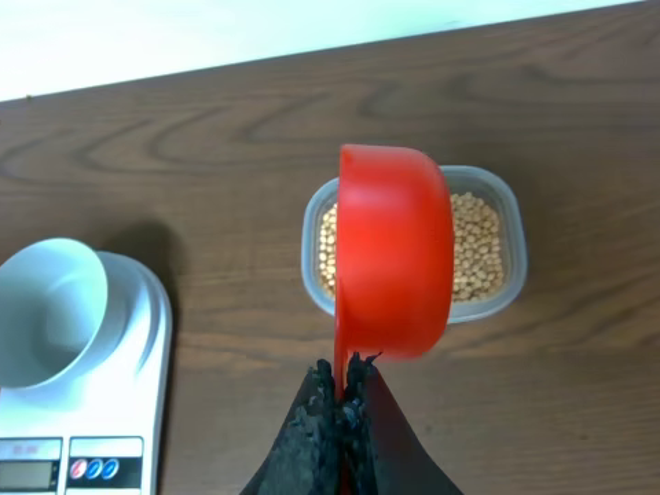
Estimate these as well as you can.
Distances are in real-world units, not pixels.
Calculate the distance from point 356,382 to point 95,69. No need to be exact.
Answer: 58 cm
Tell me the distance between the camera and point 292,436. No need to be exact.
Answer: 7 cm
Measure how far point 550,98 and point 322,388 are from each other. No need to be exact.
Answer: 46 cm
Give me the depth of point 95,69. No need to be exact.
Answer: 53 cm
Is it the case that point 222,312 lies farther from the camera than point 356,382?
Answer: yep
